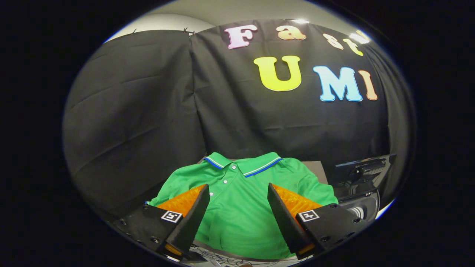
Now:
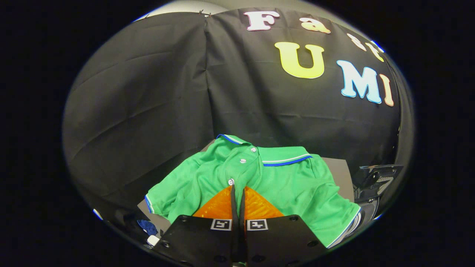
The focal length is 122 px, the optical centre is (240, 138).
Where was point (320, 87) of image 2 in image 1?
[299, 97]
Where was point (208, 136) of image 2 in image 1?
[201, 156]
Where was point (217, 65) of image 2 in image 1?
[204, 87]
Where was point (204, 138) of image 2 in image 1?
[198, 158]
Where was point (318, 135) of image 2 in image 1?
[305, 143]
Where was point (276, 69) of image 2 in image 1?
[257, 86]
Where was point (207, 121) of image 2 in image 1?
[200, 141]
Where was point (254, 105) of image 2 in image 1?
[240, 122]
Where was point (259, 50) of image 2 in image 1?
[240, 70]
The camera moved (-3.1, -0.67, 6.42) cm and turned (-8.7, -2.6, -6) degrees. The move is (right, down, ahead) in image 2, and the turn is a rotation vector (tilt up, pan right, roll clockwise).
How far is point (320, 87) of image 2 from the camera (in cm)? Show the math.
Same point in image 1: (299, 97)
Lens distortion: too large to triangulate
Depth by eye ≈ 57.0 cm
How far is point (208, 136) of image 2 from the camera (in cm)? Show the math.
Same point in image 1: (201, 156)
Lens distortion: small
Without the rotation = (201, 156) rotated by (8.7, 2.6, 6) degrees = (207, 133)
Shift in y = 133 - 136 = -3 px, too small to triangulate
Depth by eye ≈ 84.2 cm
